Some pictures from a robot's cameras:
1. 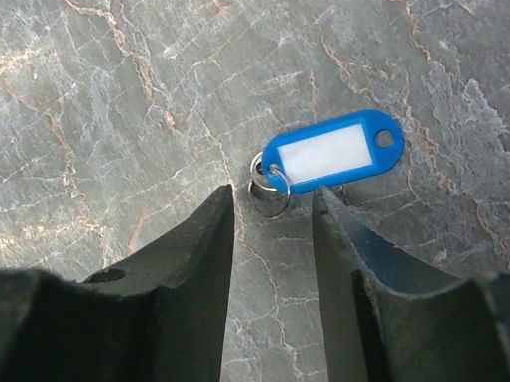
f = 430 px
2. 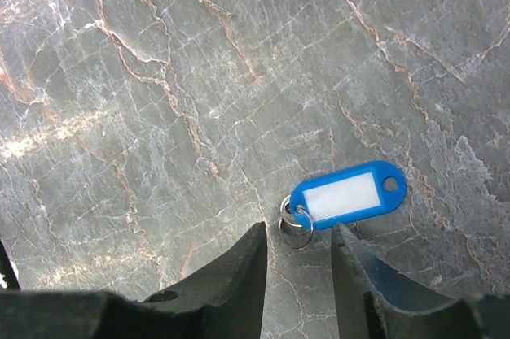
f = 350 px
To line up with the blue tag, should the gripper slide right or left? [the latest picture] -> Right
